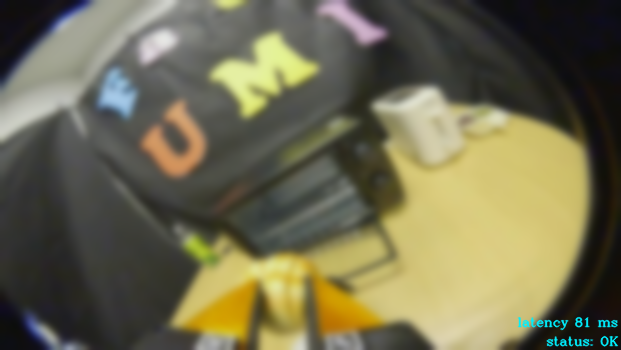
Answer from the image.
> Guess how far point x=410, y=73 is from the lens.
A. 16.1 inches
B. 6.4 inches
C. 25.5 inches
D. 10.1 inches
C
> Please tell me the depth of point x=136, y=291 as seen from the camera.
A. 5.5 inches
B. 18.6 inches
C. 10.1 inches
B
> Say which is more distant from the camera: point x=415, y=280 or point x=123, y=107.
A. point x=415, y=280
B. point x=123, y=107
B
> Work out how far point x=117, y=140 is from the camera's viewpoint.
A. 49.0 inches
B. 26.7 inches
B
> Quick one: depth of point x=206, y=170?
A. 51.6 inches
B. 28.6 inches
B
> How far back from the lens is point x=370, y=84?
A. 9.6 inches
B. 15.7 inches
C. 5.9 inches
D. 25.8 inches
D
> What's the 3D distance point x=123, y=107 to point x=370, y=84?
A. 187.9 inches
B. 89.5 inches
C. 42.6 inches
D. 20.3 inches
C
